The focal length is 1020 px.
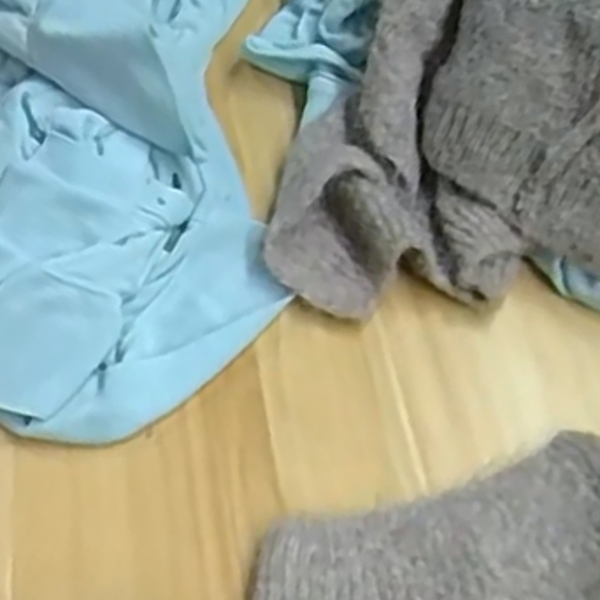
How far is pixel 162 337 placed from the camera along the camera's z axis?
0.60 m

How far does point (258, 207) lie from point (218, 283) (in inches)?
3.63

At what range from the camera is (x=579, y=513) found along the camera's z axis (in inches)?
21.03

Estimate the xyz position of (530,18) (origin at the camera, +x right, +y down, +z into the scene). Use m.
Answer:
(0.136, -0.166, 0.596)

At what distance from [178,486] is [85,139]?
21.8 centimetres

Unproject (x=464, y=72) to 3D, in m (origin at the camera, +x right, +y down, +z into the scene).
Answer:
(0.100, -0.139, 0.620)

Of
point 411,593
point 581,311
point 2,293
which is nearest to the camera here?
point 411,593

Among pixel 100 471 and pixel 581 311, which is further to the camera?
pixel 581 311

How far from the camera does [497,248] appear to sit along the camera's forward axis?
0.61m

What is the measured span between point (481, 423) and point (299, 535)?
4.99 inches

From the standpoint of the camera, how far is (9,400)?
544mm

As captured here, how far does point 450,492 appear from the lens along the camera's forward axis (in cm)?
54.7

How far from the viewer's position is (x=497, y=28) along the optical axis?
0.60 m

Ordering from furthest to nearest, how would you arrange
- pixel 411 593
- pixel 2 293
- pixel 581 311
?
pixel 581 311, pixel 2 293, pixel 411 593

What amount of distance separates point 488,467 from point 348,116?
245 mm

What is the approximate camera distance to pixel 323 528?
52.5cm

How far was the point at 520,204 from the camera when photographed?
61.8 centimetres

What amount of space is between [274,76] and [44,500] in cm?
34.4

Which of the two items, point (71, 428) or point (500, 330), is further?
point (500, 330)

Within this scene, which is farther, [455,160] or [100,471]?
[455,160]

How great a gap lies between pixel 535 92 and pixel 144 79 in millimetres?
238

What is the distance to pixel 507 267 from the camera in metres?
0.62

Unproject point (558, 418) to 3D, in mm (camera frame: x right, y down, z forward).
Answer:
(140, 63, 577)
